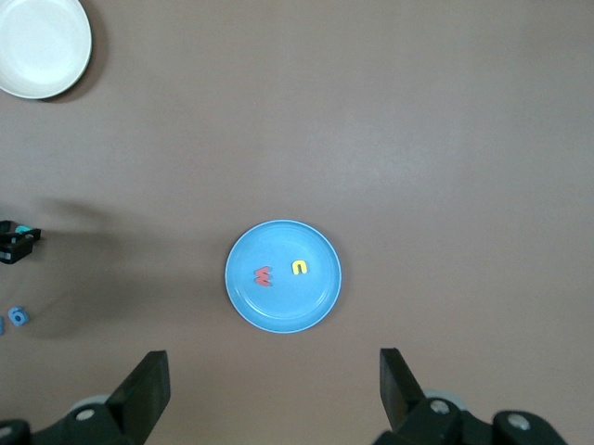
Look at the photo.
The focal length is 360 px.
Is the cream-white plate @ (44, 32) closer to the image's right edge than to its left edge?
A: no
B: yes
A

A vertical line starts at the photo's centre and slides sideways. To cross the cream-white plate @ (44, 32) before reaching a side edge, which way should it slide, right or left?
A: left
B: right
A

